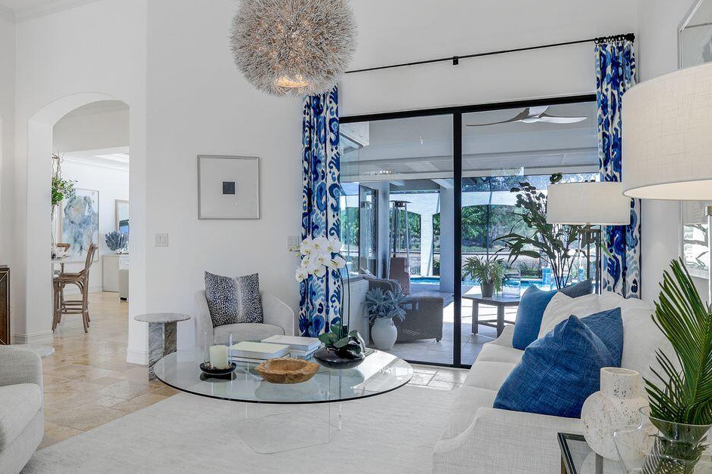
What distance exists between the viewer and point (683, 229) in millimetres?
3197

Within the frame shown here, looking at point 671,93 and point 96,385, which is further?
point 96,385

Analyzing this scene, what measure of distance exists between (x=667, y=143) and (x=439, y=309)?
3978 mm

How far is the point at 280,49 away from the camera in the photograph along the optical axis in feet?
10.9

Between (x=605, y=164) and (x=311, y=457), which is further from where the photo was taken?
(x=605, y=164)

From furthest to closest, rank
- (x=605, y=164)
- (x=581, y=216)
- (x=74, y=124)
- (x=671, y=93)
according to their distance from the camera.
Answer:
1. (x=74, y=124)
2. (x=605, y=164)
3. (x=581, y=216)
4. (x=671, y=93)

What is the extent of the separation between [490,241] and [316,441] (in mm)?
2552

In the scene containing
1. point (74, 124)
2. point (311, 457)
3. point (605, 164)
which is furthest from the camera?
point (74, 124)

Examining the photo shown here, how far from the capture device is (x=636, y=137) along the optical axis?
4.69 ft

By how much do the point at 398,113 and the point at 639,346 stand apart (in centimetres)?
334

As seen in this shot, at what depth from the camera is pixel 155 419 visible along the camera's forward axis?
3451mm

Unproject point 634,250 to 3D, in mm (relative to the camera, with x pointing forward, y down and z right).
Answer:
(4423, 103, 1953)

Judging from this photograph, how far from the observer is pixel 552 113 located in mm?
4885

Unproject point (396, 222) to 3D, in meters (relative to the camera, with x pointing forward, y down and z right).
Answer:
(5.36, -0.13, 0.34)

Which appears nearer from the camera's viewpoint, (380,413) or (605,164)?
(380,413)

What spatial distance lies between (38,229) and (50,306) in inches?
33.1

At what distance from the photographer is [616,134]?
4.52 metres

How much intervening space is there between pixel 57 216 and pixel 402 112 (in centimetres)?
778

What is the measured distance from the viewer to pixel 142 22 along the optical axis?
4.94 meters

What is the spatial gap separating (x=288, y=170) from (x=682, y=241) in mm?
3273

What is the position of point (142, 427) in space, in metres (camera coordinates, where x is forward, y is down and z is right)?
(3.29, 1.15, -1.29)

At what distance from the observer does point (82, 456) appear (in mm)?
2801

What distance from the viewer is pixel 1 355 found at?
265 centimetres
